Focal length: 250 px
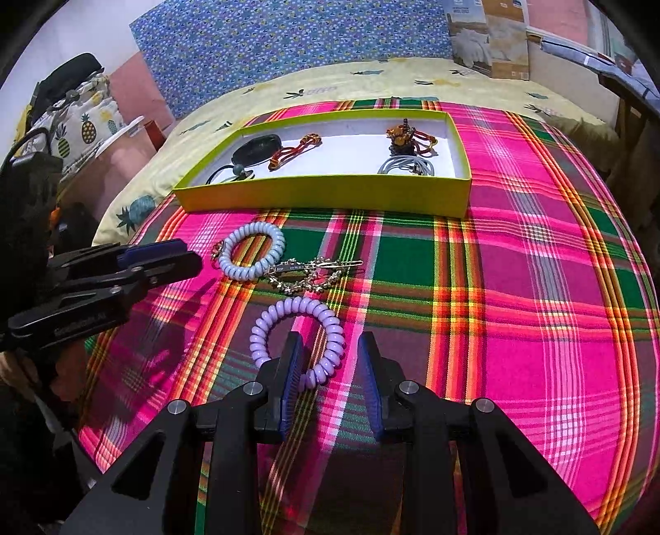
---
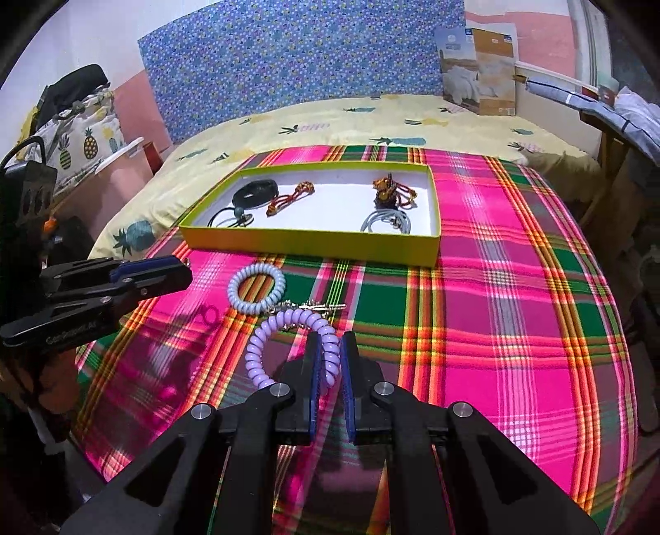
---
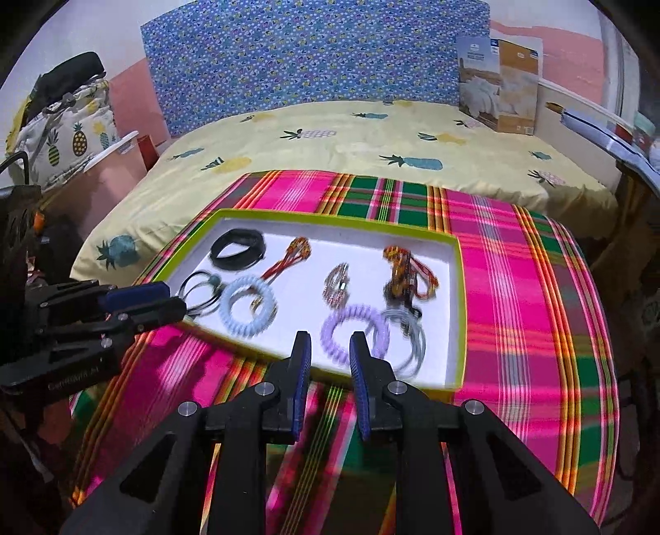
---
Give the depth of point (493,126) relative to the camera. From the viewpoint of this photo, point (493,126) is 0.911 m away.
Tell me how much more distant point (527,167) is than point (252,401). Compared with point (252,401), point (527,167) is farther from the lens by 0.536 m.
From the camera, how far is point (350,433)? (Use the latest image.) From the lens, point (350,433) is about 0.149 m away.
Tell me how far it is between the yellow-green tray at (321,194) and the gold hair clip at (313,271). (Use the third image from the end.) The vector from the yellow-green tray at (321,194) to the gold hair clip at (313,271) has a length of 0.063 m.
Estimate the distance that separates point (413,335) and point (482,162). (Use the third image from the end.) The estimated distance from point (482,162) to point (413,335) is 0.197 m.
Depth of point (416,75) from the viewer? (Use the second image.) The distance between the lens and point (416,75) is 1.112 m.
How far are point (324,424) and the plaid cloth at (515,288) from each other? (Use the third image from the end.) The straight-line distance between point (324,424) and the plaid cloth at (515,288) is 0.134 m.
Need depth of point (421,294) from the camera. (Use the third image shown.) The camera sees point (421,294) at a depth of 0.214 m.
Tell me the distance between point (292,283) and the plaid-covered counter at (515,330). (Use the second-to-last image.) Point (292,283) and the plaid-covered counter at (515,330) sit about 0.190 m from each other.
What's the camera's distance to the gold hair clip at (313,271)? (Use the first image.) The gold hair clip at (313,271) lies at roughly 0.162 m from the camera.
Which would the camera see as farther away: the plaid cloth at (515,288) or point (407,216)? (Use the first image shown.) Of the plaid cloth at (515,288) and point (407,216), the more distant from the viewpoint is point (407,216).
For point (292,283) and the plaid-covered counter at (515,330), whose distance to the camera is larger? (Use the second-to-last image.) Comparing the plaid-covered counter at (515,330) and point (292,283), the more distant object is point (292,283).
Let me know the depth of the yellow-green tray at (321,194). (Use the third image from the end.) The image puts the yellow-green tray at (321,194) at a depth of 0.183 m.
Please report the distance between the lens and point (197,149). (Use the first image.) Looking through the camera, point (197,149) is about 0.585 m away.
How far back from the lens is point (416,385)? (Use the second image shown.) Point (416,385) appears at a camera distance of 0.143 m.
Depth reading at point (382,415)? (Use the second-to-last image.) The image puts point (382,415) at a depth of 0.071 m.
